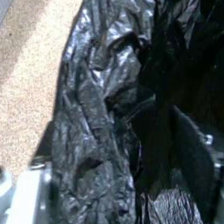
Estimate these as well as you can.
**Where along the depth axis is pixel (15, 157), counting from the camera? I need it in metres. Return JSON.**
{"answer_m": 0.329}

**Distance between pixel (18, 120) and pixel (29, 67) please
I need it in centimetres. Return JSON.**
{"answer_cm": 7.2}

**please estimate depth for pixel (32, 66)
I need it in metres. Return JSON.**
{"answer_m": 0.363}

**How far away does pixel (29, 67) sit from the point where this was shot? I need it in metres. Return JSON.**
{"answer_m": 0.362}

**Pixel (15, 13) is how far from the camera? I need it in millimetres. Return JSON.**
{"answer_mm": 381}

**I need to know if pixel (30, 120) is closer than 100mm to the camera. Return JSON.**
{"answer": false}

